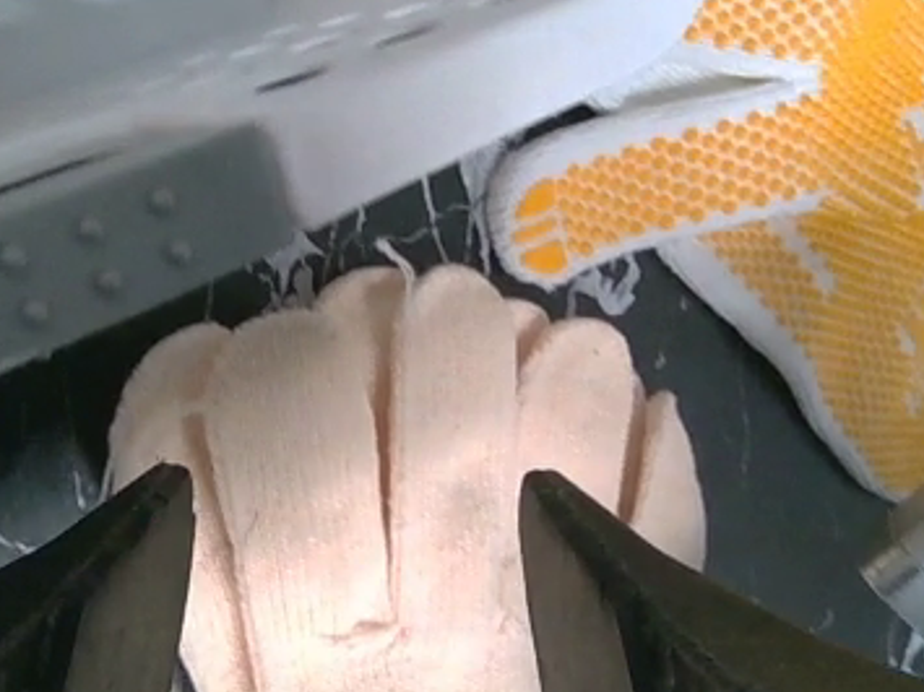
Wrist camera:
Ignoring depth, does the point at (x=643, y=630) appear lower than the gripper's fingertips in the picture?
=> yes
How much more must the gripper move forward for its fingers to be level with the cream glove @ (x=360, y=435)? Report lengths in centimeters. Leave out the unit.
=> 2.3
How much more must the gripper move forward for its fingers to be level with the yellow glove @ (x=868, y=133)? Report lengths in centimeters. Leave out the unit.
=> 11.0
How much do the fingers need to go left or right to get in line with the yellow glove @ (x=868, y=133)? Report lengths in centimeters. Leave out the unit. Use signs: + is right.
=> 11.6
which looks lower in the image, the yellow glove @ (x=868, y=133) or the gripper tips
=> the gripper tips
